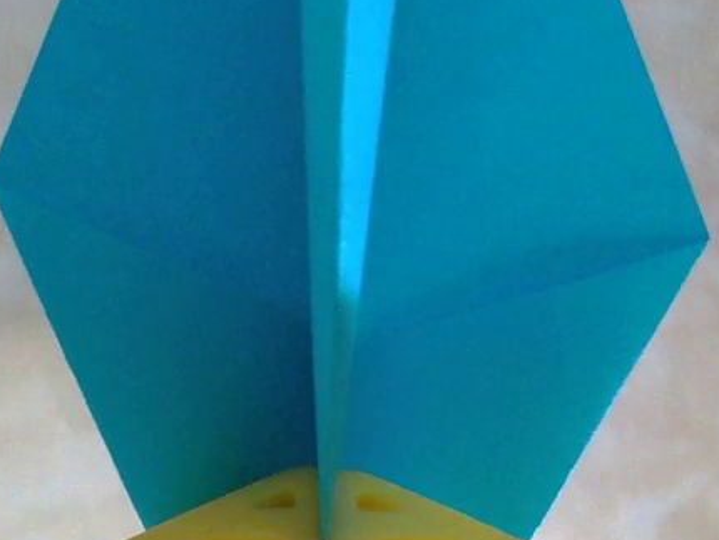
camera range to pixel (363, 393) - 3.4 inches
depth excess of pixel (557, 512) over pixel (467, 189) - 3.1 inches
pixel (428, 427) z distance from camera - 3.6 inches
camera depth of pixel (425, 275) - 3.3 inches
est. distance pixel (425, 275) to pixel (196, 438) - 1.6 inches
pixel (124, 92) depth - 3.2 inches
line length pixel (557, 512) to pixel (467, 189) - 4.3 inches
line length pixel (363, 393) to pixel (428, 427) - 0.4 inches
